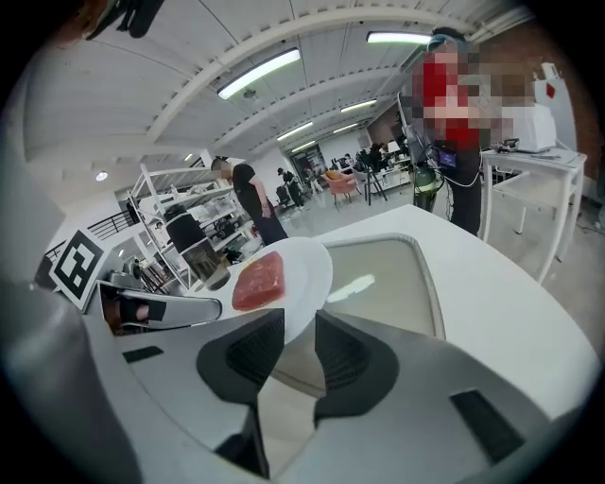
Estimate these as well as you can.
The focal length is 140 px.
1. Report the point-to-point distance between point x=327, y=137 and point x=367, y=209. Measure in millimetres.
3952
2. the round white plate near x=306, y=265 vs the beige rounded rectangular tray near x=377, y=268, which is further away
beige rounded rectangular tray
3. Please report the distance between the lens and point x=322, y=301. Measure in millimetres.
115
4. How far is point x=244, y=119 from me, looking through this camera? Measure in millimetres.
2692
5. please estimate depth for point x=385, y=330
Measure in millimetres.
63
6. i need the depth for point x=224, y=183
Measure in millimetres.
2962
